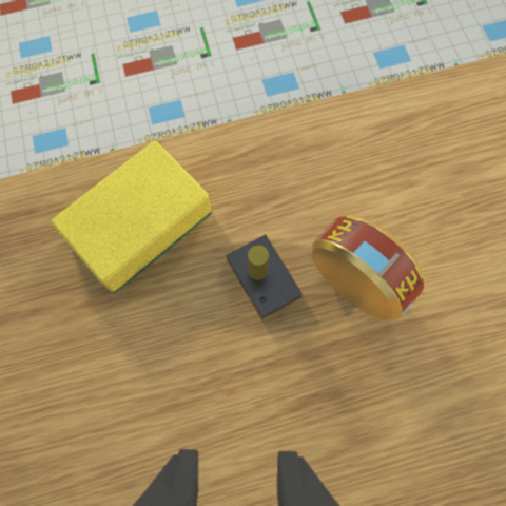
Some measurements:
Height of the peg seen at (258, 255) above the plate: 4 cm
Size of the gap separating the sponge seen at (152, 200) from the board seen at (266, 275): 4 cm
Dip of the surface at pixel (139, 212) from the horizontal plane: 0°
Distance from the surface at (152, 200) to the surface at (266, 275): 11 cm
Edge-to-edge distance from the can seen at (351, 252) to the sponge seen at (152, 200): 9 cm
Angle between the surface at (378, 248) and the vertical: 89°
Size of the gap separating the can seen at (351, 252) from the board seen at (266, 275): 2 cm
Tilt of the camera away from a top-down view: 19°
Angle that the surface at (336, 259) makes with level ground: 89°
